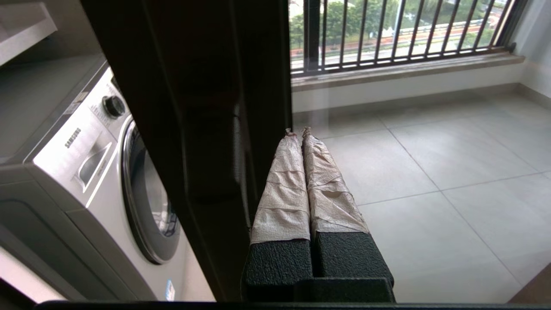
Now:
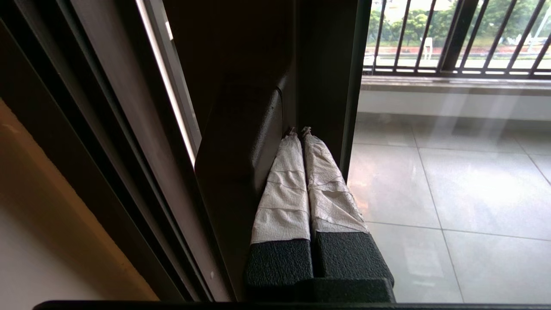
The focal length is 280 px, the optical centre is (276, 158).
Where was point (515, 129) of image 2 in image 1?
[377, 110]
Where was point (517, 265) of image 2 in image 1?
[394, 222]
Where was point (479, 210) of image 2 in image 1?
[361, 185]
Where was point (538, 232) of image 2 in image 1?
[404, 191]
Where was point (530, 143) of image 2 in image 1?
[388, 119]
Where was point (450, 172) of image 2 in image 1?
[334, 157]
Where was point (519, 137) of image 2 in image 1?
[380, 116]
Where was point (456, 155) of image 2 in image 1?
[336, 141]
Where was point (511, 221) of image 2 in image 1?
[385, 188]
